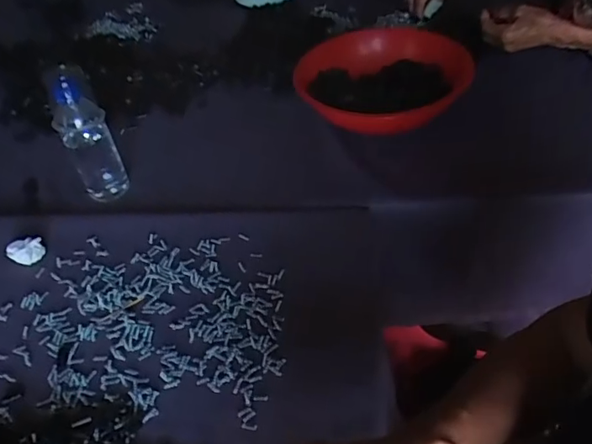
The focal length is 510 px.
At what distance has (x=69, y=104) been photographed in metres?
0.623

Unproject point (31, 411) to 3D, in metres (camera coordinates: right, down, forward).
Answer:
(-0.250, 0.179, 0.485)

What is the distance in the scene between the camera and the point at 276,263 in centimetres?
69.3

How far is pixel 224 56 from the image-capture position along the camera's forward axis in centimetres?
97.2

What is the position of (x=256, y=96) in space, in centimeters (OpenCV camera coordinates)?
(-6.5, -20.8, 84.8)

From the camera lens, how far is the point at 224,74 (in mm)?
996

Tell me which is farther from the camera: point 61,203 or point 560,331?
point 61,203

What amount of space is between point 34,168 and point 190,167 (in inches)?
10.55

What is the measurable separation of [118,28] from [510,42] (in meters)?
0.799

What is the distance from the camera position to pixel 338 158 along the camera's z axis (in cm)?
87.6

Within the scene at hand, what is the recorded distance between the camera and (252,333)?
52.8 cm

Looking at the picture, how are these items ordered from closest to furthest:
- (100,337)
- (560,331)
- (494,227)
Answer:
(560,331), (100,337), (494,227)

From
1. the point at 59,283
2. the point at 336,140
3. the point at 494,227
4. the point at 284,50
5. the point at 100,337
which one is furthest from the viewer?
the point at 284,50

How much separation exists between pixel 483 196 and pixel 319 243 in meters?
0.219

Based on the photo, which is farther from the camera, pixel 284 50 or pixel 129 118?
pixel 284 50

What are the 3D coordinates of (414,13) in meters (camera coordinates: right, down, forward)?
(0.222, -0.392, 0.962)

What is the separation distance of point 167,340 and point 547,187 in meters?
0.501

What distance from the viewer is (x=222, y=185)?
0.970 m

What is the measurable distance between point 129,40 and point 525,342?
983 mm

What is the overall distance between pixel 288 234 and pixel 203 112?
321mm

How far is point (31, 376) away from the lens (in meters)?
0.517

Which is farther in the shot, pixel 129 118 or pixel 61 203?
pixel 129 118

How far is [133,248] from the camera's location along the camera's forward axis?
63.1cm
